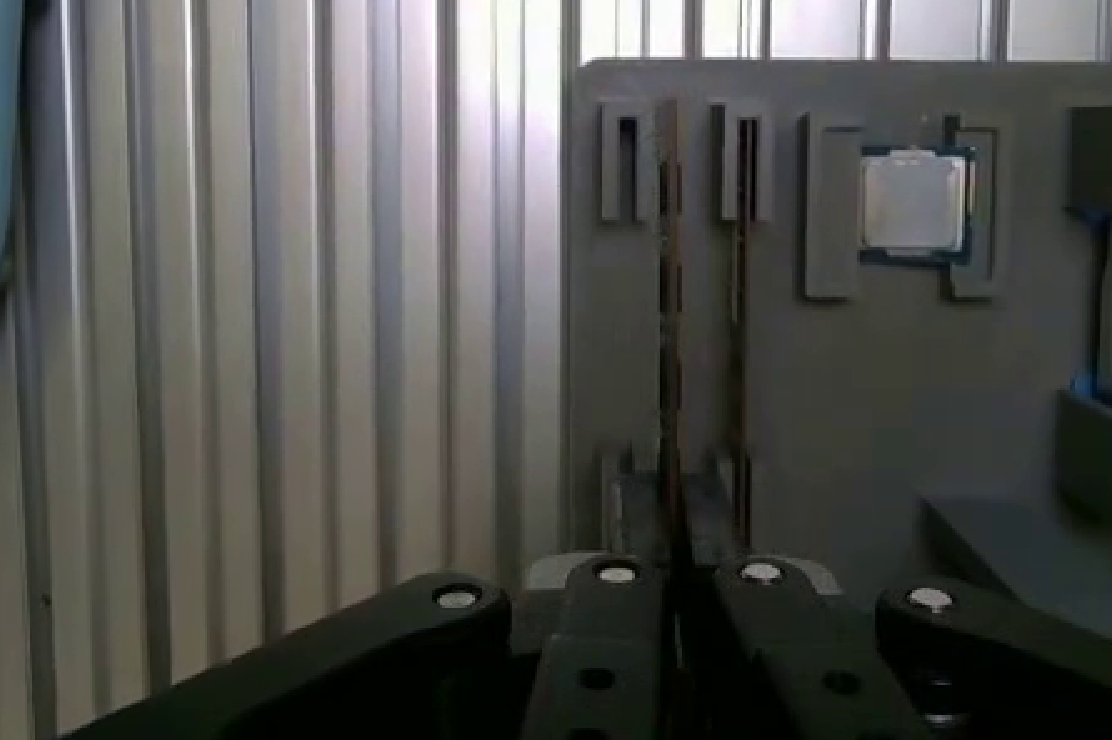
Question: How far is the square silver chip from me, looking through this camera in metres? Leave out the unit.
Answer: 0.308

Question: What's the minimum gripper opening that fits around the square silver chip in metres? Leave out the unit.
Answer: 0.033

